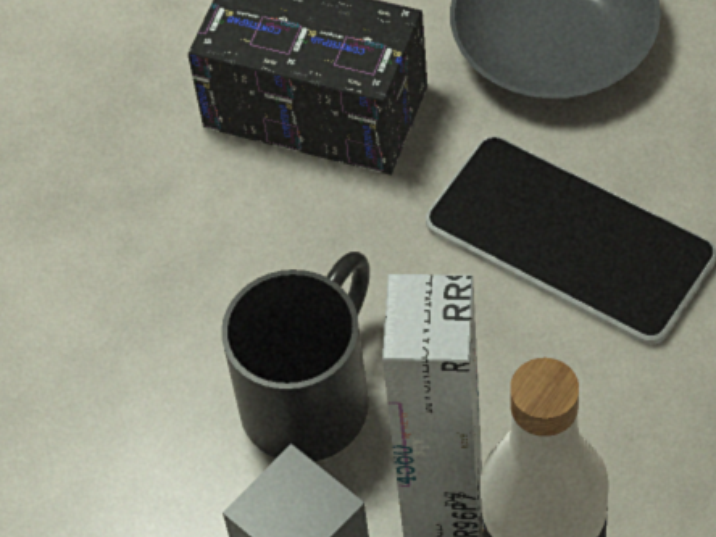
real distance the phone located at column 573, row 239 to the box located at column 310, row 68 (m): 0.18
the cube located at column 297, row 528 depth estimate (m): 1.18
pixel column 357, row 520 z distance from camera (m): 1.19
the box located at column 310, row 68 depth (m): 1.30
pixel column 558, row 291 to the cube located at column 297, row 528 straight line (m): 0.22
